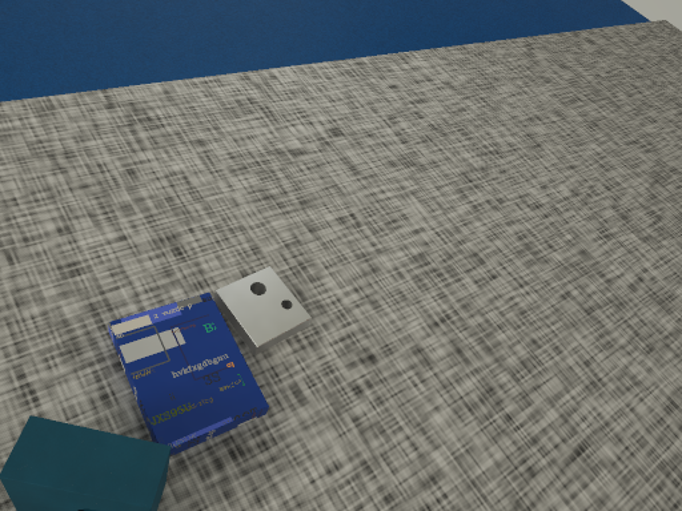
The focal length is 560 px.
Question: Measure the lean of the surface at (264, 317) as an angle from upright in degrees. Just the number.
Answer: 90

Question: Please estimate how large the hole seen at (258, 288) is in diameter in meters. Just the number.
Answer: 0.014

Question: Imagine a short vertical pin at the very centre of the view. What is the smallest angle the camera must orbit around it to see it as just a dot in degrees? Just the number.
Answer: 43

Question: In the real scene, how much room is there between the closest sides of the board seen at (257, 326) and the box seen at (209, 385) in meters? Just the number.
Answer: 0.005

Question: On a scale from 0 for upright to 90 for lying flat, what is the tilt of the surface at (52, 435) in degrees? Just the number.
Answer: 90

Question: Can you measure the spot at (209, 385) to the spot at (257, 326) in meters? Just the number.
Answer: 0.066

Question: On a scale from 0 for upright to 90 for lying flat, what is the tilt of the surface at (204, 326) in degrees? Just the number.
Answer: 90

